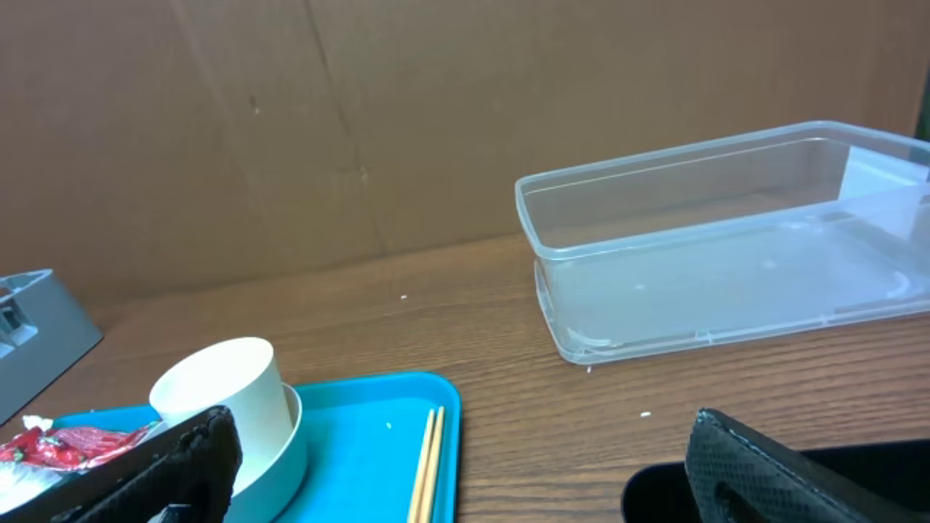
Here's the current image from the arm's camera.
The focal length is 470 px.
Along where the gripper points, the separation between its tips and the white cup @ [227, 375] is 17.9cm.
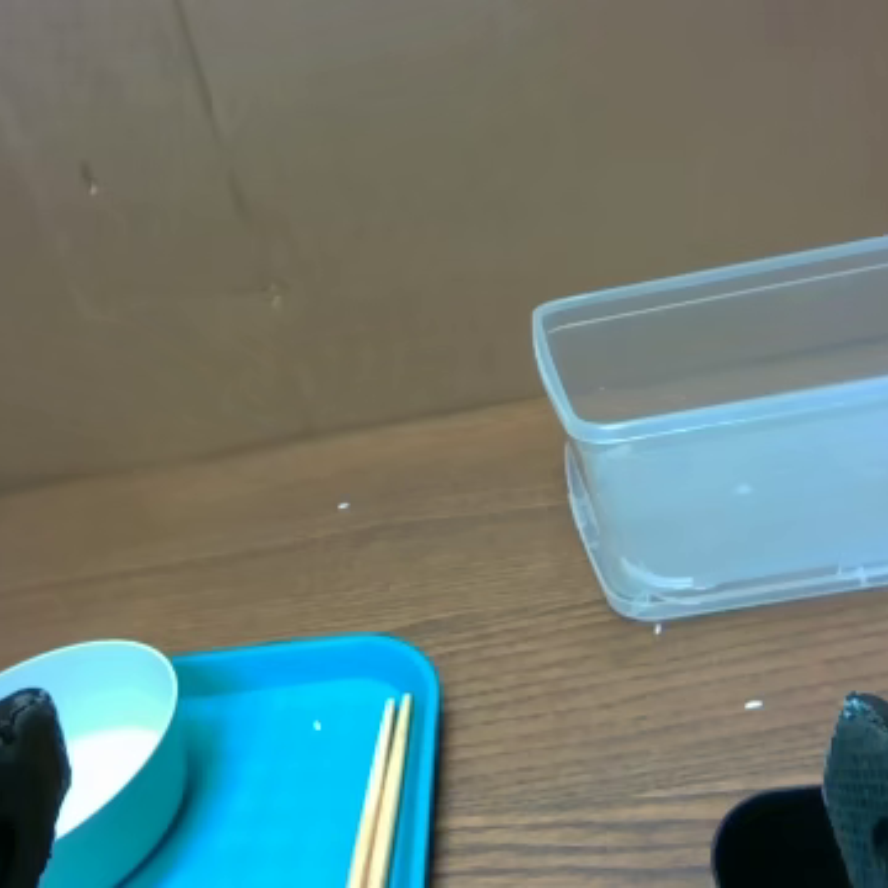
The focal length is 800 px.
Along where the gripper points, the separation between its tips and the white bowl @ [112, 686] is 21.2cm.
